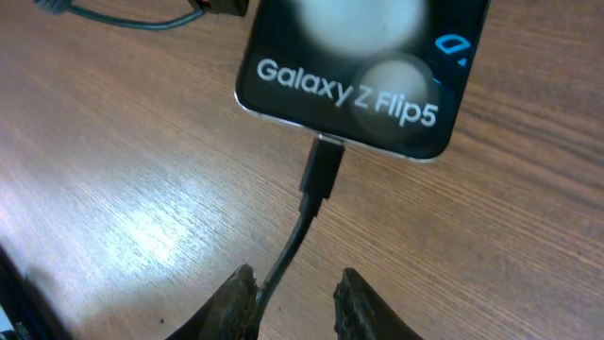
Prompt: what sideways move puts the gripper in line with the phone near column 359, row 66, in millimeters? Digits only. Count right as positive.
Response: 19

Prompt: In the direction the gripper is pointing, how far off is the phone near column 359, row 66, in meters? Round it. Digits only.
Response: 0.03

